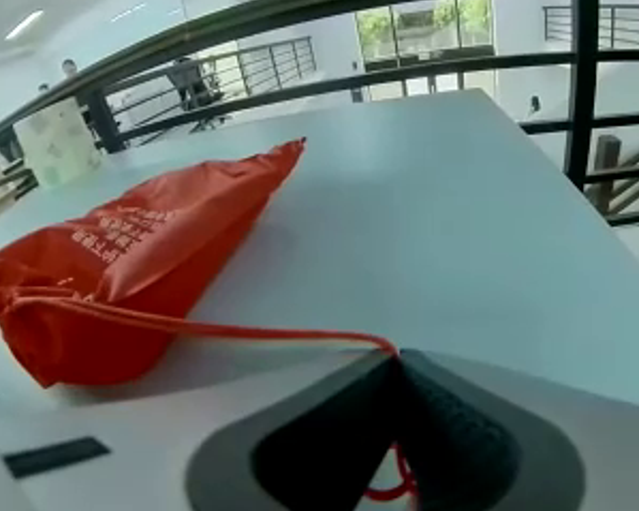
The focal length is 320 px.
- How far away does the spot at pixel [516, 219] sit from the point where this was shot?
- 20.9 centimetres
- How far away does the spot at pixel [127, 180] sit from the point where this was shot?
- 56.1 centimetres
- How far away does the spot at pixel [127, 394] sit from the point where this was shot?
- 19.0 centimetres
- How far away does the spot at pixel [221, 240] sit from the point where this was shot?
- 25.5 centimetres
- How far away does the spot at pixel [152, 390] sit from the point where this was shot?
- 18.6 centimetres
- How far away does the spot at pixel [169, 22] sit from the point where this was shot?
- 443.5 centimetres
